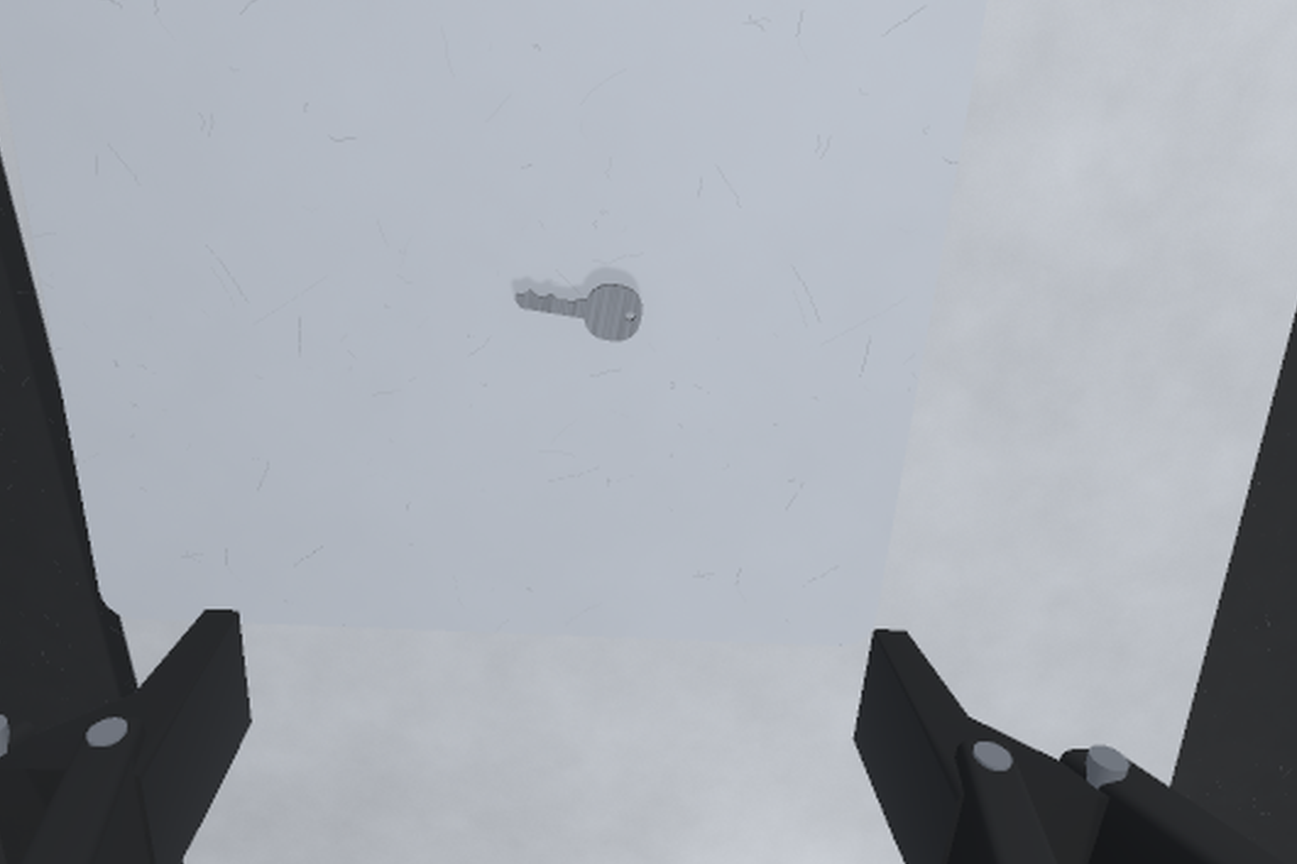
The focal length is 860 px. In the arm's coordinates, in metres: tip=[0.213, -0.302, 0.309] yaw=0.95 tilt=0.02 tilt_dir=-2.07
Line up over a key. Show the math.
Key: at (595, 309)
Spot straight below the gripper: (581, 308)
Gap right in the picture ≈ 0.005 m
Gap up in the picture ≈ 0.000 m
Picture right, in the arm's axes = (cos(yaw), sin(yaw)) = (cos(0.95), sin(0.95)) = (0.582, 0.813)
Picture up, in the arm's axes = (-sin(yaw), cos(yaw)) = (-0.813, 0.582)
Move = gap right × picture right + gap up × picture up = 0.005 × (0.582, 0.813) + 0.000 × (-0.813, 0.582) = (0.003, 0.004) m
Goal = tip + move = (0.213, -0.302) + (0.003, 0.004) = (0.216, -0.298) m
Length of the move = √(0.003² + 0.004²) = 0.005 m
Lined up before moving (within 0.02 m)? 0.005 < 0.02, so yes
